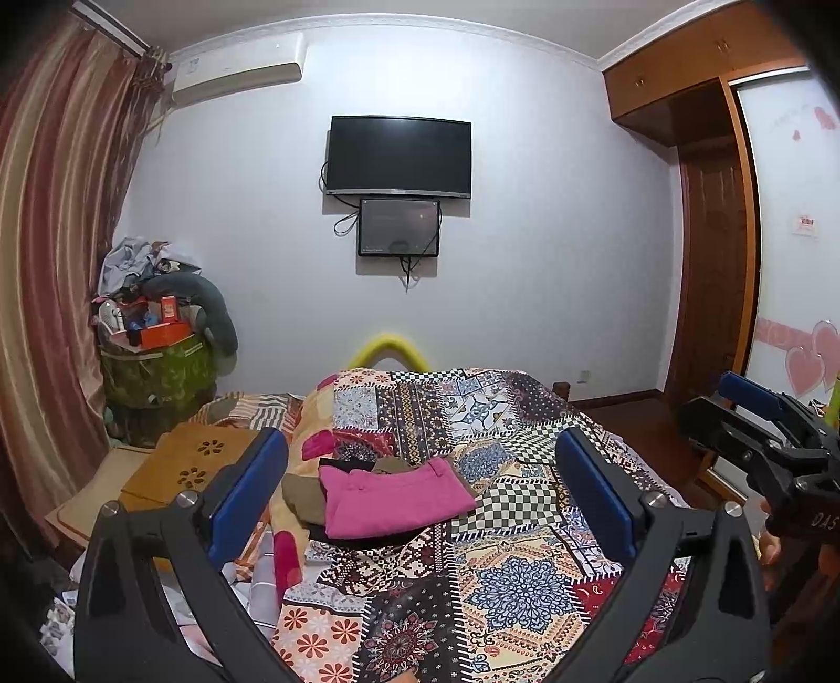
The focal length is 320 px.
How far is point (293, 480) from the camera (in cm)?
55.4
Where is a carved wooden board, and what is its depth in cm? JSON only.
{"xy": [193, 463], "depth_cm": 60.9}
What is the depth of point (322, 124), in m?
1.378
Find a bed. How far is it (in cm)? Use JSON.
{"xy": [525, 578], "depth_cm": 31.1}
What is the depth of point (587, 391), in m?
2.005
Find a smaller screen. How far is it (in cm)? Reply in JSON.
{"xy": [398, 226], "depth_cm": 150.2}
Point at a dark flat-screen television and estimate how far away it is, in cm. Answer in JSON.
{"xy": [398, 157], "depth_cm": 141.4}
